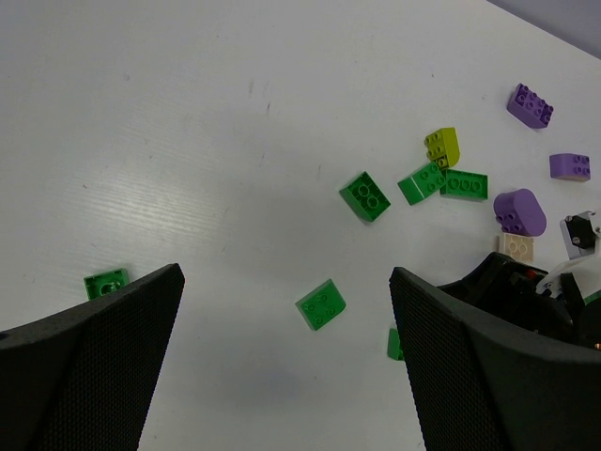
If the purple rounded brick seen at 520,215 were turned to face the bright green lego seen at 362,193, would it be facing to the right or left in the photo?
left

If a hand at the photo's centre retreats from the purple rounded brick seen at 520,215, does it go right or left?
left

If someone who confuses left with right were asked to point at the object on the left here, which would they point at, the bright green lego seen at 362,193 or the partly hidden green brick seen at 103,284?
the bright green lego

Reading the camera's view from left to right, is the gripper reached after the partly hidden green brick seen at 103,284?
yes

